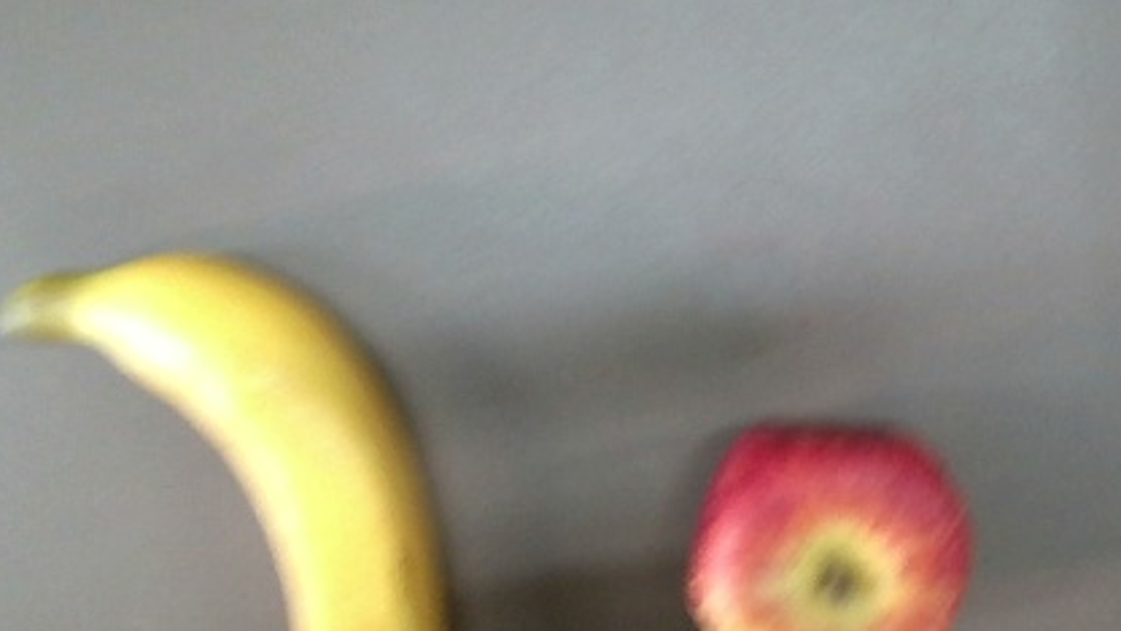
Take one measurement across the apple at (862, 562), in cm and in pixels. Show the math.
True size ≈ 6.8 cm
Edges: (691, 562), (971, 562)
Size in the image = 971 - 691 = 280 px
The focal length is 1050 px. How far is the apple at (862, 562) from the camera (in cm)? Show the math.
Distance = focal length * true size / size in the image = 1050 * 6.8 / 280 = 25.5 cm
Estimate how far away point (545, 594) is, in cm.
30.6
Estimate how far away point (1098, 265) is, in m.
0.28
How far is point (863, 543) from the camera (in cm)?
24.8
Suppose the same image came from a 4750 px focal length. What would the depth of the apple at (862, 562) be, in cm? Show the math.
Distance = focal length * true size / size in the image = 4750 * 6.8 / 280 = 115.4 cm
